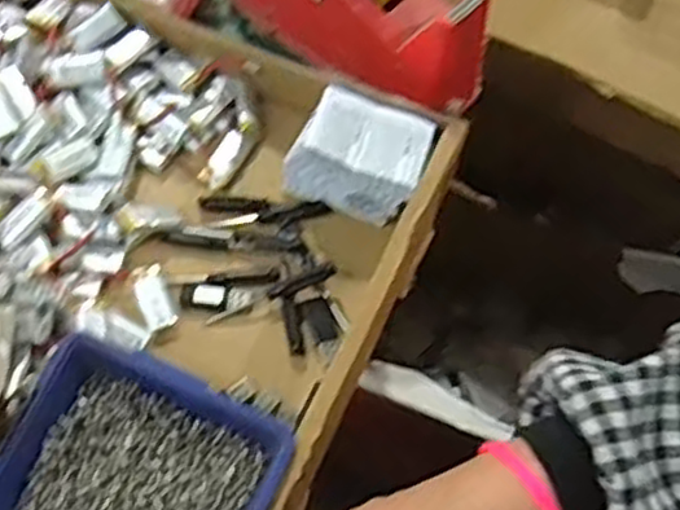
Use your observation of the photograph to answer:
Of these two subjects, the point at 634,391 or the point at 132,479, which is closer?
the point at 634,391

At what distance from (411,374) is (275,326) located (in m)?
0.411

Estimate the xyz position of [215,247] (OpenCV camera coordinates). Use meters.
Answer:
(-0.083, -0.004, 0.561)

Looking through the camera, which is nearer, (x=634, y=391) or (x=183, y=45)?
(x=634, y=391)

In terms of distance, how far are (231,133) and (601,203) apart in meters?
0.538

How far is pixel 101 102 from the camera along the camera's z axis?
0.571m

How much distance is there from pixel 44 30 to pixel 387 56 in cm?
23.3

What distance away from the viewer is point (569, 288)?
107.3cm

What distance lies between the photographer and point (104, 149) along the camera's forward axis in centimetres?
56.5

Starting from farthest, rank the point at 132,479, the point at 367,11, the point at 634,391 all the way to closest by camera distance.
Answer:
the point at 367,11 > the point at 132,479 > the point at 634,391

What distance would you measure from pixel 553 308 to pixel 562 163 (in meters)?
0.214

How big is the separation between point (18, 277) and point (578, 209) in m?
0.678

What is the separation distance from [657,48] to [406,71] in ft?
1.214

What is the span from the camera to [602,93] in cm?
75.4

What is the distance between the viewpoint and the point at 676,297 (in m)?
1.032

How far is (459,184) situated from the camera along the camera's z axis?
1.034m

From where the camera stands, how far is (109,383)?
0.480 m

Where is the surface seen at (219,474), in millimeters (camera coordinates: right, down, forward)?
(-68, 121, 471)

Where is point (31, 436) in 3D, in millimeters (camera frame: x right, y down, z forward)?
(-168, 98, 453)

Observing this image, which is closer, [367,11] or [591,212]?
[367,11]

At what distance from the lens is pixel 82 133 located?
1.862 feet

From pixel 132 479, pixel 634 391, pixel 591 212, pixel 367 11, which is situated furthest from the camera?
pixel 591 212

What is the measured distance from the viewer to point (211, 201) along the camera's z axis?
572 millimetres
